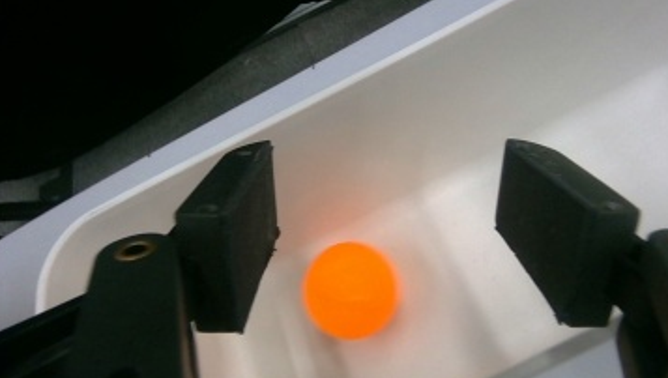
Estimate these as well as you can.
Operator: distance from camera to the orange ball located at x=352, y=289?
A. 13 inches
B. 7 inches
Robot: B
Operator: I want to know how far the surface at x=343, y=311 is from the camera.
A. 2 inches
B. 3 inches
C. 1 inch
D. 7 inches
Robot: D
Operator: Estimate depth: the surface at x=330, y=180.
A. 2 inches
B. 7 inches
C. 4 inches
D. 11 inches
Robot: B
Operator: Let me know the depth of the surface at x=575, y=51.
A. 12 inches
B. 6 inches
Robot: B
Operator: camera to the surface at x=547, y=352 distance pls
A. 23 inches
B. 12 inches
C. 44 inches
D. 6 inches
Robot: D
